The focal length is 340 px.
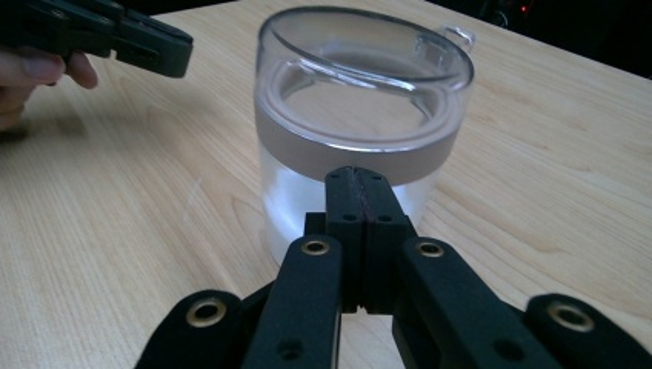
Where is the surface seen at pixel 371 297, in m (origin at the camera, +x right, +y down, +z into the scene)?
(0.011, 0.027, 0.081)

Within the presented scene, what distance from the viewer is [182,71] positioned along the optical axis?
0.22 meters

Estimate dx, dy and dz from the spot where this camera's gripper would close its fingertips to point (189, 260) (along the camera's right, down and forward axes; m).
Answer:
(-0.079, 0.033, 0.060)

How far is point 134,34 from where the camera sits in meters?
0.19

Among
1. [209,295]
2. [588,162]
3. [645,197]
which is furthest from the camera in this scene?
[588,162]

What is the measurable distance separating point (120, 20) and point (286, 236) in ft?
0.53

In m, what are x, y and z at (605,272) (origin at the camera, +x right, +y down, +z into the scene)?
(0.156, 0.049, 0.185)

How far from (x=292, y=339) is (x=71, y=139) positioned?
0.848 feet

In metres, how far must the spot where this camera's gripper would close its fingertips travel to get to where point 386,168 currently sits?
0.02

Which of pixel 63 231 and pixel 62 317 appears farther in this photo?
pixel 63 231

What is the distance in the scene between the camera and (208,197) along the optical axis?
0.668ft

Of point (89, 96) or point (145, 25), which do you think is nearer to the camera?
point (145, 25)

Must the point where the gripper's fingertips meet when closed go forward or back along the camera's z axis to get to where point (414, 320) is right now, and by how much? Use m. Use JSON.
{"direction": "back", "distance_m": 0.043}

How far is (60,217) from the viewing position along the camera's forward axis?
0.19 metres

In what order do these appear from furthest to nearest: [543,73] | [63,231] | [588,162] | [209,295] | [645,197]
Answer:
[543,73]
[588,162]
[645,197]
[63,231]
[209,295]

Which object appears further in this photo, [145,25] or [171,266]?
[145,25]

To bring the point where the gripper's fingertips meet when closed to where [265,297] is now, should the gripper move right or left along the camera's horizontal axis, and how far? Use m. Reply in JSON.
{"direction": "left", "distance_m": 0.021}

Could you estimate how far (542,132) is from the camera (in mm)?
281

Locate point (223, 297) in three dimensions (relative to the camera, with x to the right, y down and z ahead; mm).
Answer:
(-19, 21, 61)

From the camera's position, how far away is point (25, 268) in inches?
6.42

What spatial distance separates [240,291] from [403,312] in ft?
0.35

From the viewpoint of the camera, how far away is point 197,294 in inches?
2.42

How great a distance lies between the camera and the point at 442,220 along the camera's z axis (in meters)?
0.20

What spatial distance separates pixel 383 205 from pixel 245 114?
209mm

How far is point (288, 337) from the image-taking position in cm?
5.0

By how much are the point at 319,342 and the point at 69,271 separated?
17.0 cm

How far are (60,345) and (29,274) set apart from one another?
0.148ft
